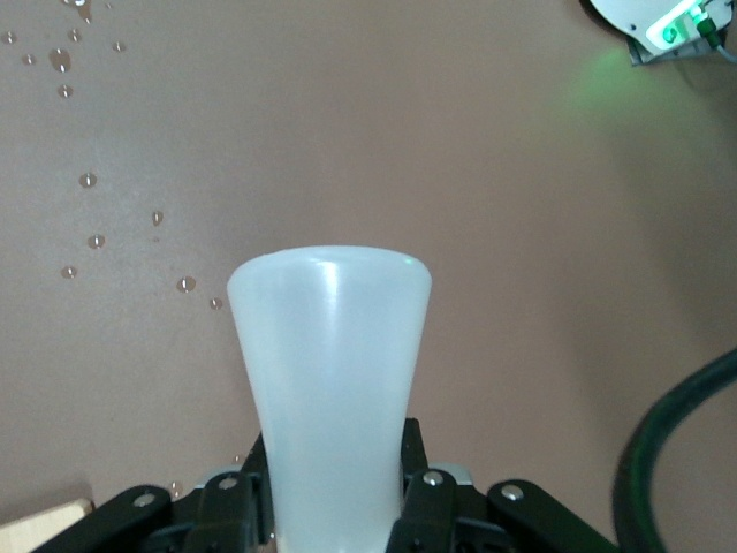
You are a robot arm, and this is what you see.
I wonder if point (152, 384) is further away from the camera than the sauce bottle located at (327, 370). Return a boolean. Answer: true
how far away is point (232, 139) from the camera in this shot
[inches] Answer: I'd say 13.9 in.
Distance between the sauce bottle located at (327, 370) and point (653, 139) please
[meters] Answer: Best guess: 0.525 m.
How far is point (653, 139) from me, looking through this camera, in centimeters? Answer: Close to 49.3 cm.
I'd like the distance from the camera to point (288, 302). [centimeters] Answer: Maybe 12.7 cm.
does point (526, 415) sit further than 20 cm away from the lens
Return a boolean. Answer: true
